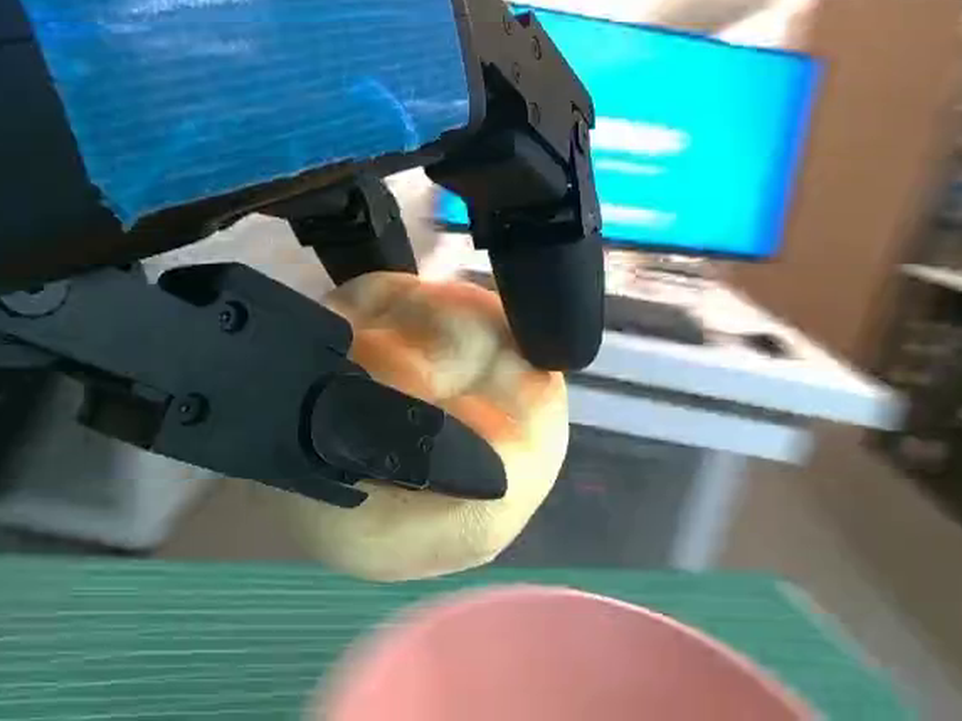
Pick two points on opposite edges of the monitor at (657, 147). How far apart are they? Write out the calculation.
True span ~ 32.5 cm
Edge pixels: (642, 247), (676, 33)
Span in pixels = sqrt((676 - 642)**2 + (247 - 33)**2) = 217 px
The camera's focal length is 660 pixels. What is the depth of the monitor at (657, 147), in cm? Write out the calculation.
Distance = focal length * true span / span in pixels = 660 * 32.5 / 217 = 98.8 cm
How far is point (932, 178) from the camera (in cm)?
293.3
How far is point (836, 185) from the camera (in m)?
3.147
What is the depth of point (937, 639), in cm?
162.2
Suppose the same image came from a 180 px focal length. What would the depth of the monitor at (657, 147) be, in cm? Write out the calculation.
Distance = focal length * true span / span in pixels = 180 * 32.5 / 217 = 27.0 cm
